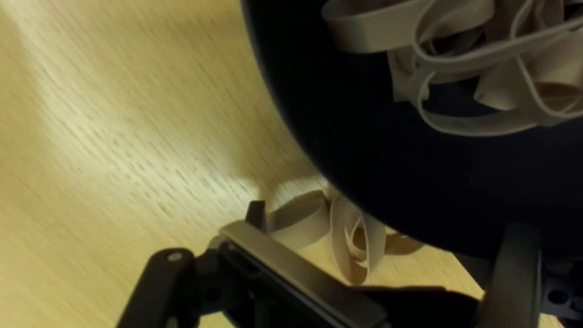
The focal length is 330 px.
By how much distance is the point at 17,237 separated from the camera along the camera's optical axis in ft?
0.614

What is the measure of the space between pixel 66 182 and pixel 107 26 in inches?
3.28

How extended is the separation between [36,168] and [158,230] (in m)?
0.068

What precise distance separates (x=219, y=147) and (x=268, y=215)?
0.042 metres

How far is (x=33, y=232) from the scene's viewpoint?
0.608ft

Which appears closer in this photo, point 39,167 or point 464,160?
point 464,160

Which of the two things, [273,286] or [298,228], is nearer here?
[273,286]

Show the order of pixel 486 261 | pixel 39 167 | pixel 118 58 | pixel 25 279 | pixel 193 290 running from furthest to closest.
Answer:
pixel 25 279 > pixel 39 167 > pixel 118 58 > pixel 486 261 > pixel 193 290

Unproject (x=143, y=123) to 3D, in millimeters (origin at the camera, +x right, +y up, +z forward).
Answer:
(-70, 20, 158)

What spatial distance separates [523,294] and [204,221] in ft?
0.456

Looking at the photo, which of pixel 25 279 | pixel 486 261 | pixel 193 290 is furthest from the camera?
pixel 25 279

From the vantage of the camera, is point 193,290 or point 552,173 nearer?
point 193,290

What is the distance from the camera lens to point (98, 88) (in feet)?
0.501

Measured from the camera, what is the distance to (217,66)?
5.74 inches

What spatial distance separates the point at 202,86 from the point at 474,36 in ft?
0.361

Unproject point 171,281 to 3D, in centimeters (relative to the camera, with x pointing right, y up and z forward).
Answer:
(-3.3, -3.2, 9.1)

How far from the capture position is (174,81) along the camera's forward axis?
0.150m

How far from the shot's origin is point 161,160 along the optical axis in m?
0.164

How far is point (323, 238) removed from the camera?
17.5 centimetres

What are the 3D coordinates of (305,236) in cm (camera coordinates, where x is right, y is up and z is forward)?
(0.6, -3.3, 15.8)

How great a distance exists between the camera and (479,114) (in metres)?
0.142

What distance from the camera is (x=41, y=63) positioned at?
0.150 m

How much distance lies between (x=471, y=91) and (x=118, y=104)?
0.156m
